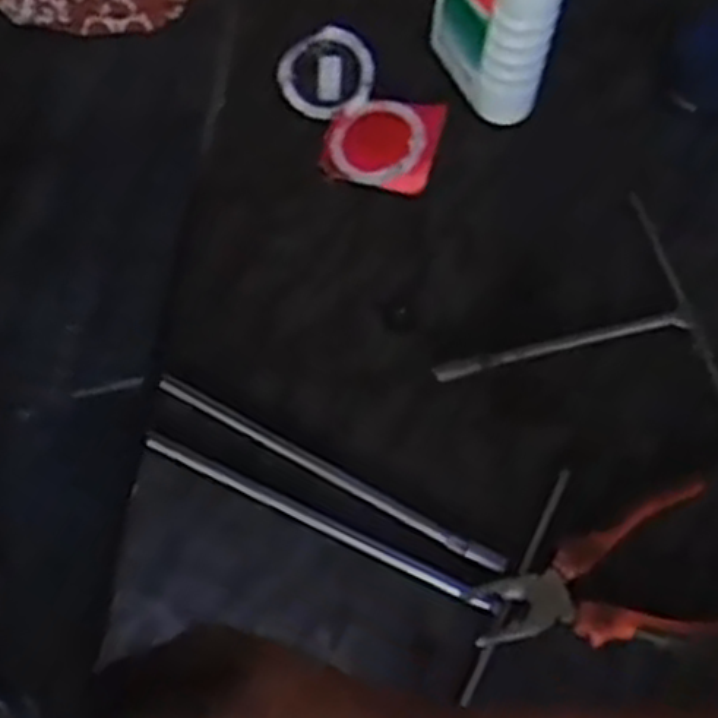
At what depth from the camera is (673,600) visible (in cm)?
64.9

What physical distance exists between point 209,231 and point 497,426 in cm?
24.7

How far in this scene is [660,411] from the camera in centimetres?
71.7

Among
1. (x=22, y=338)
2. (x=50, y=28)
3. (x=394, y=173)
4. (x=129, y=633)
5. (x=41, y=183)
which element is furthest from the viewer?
(x=394, y=173)

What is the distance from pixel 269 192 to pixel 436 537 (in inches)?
11.04

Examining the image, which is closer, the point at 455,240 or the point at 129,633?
the point at 129,633

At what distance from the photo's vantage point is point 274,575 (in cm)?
66.3

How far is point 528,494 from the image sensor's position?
695 mm

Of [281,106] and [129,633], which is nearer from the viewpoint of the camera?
[129,633]

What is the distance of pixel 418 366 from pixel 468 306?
0.283 ft

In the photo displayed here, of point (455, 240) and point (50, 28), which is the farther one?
point (455, 240)

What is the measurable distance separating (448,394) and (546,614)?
143mm

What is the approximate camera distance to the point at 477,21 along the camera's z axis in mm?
721

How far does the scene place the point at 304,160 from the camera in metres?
0.792

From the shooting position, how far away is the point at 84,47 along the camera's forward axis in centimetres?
46.8

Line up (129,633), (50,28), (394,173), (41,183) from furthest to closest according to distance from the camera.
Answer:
(394,173) > (129,633) > (50,28) > (41,183)

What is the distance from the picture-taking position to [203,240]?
30.83 inches

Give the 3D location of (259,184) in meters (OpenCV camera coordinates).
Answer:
(-0.072, -0.126, 0.799)

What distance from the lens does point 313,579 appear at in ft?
2.170

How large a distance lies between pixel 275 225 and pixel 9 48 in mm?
344

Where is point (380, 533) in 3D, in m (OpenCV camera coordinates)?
(0.013, 0.103, 0.676)

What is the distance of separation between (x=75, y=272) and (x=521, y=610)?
0.371m

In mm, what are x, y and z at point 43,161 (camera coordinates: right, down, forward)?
(-125, -78, 428)
